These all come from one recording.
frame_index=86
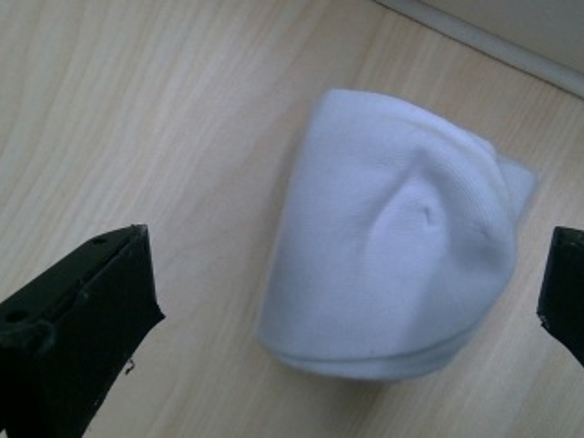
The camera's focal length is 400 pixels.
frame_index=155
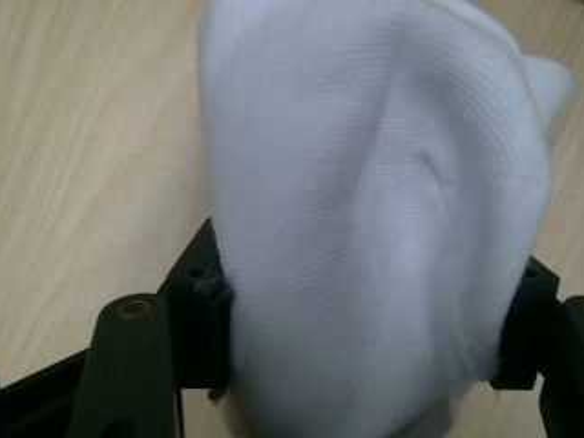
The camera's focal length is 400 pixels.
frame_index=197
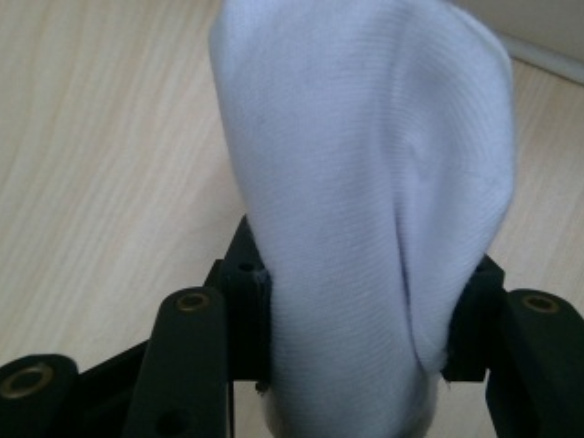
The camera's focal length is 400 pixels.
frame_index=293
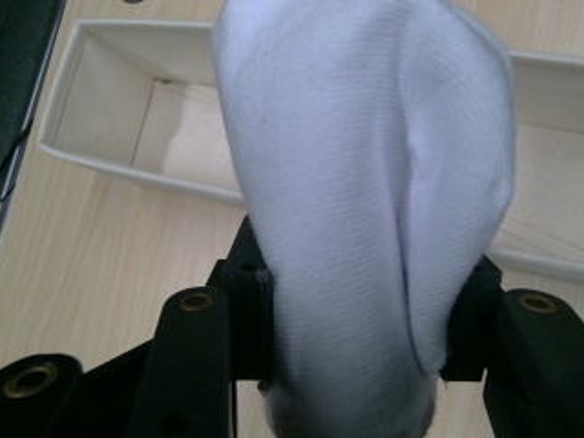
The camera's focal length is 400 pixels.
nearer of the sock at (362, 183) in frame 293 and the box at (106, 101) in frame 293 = The sock.
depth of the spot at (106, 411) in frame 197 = 65 millimetres.
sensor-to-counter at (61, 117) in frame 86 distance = 187 millimetres.
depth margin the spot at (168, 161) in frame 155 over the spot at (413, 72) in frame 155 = 51 millimetres.
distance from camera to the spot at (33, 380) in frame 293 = 60 millimetres.
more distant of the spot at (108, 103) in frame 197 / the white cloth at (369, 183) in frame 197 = The spot at (108, 103) in frame 197.
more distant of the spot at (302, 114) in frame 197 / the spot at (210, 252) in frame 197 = The spot at (210, 252) in frame 197.
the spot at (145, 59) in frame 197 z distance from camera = 197 millimetres.
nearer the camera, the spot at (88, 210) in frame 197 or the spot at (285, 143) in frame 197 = The spot at (285, 143) in frame 197.
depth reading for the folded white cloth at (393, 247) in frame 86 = 123 millimetres.
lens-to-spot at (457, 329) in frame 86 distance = 120 millimetres.
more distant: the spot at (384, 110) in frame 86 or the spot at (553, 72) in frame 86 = The spot at (553, 72) in frame 86.
